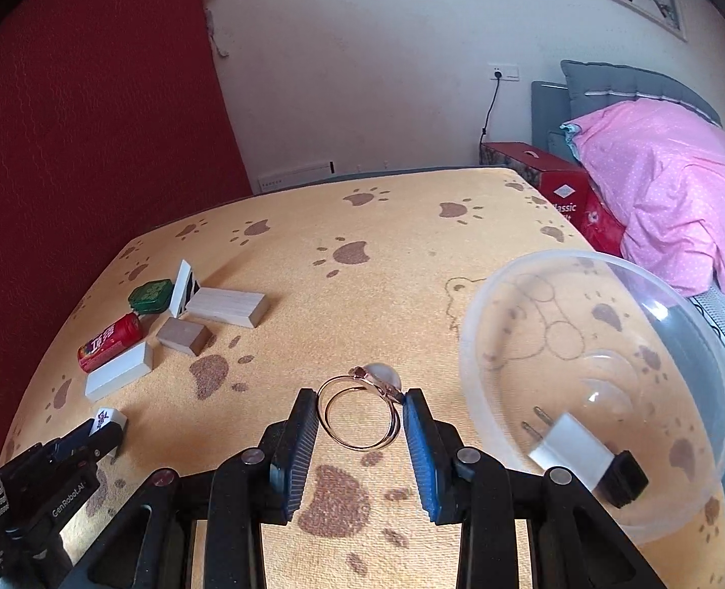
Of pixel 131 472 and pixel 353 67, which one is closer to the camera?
pixel 131 472

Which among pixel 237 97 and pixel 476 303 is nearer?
pixel 476 303

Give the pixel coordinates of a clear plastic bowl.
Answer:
(468,364)

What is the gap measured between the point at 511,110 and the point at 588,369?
1.62 m

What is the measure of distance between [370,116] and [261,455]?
1.56 meters

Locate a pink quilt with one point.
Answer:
(665, 183)

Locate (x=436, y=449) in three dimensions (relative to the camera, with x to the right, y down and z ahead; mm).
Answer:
(21, 43, 79)

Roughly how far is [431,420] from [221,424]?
6.31 inches

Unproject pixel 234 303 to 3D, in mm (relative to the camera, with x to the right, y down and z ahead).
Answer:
(-114, 7, 262)

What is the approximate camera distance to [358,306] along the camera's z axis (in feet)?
0.83

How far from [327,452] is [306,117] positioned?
153.4 cm

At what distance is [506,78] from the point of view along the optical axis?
3.860ft

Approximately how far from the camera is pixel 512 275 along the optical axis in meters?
0.21

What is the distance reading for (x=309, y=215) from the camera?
40.2 centimetres

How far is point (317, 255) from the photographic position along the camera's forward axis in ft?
1.06

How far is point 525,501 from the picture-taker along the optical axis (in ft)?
0.20

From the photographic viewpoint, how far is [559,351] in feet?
0.62

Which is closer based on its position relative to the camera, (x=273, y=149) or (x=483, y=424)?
(x=483, y=424)

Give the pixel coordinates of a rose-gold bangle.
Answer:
[358, 418]

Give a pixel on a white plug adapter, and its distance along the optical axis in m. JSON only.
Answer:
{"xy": [570, 448], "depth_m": 0.118}

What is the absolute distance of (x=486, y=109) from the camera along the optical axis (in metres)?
1.29
